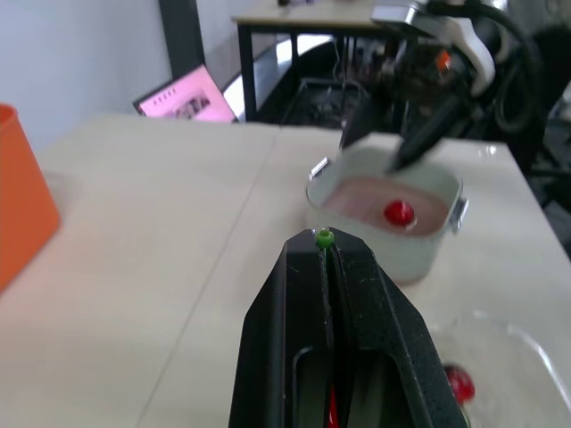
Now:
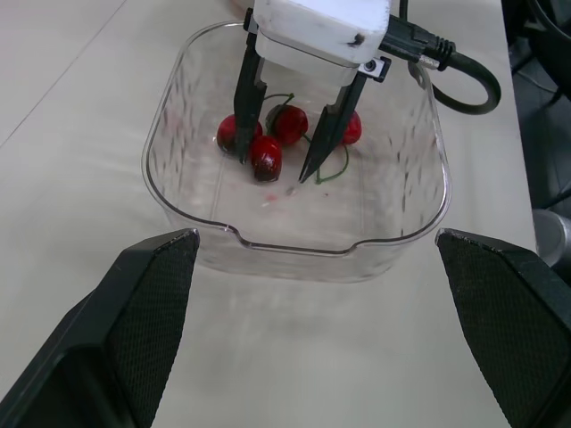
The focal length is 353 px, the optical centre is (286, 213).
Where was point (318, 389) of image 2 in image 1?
out of view
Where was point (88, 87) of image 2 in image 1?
[205, 347]
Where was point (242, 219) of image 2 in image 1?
out of view
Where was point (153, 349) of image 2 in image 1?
on the gripper
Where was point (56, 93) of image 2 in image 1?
[178, 357]
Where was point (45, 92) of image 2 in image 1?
[168, 357]
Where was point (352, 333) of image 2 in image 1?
out of view
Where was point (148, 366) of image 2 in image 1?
on the gripper
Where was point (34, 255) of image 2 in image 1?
out of view
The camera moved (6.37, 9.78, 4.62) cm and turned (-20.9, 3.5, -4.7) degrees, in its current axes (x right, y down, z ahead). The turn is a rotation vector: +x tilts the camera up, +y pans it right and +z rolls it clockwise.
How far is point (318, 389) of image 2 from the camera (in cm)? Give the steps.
Same point in image 1: out of view, so can't triangulate
Depth ≈ 18.9 cm
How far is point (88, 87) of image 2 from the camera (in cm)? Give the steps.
Same point in image 1: (205, 347)
Lens distortion: small
With the camera's turn undone = (205, 347) rotated by (20.9, -3.5, 4.7) degrees = (183, 206)
Shift in y = 206 − 87 = 119 px
Pixels from centre = 206 − 213 = -7 px
Depth = (focal length × move down − pixels from centre × move ahead) / shift = (353 × 9.78 − (-7) × 4.62) / 119 = (3452.34 − (-32.34)) / 119 = 3484.68 / 119 = 29.3 cm
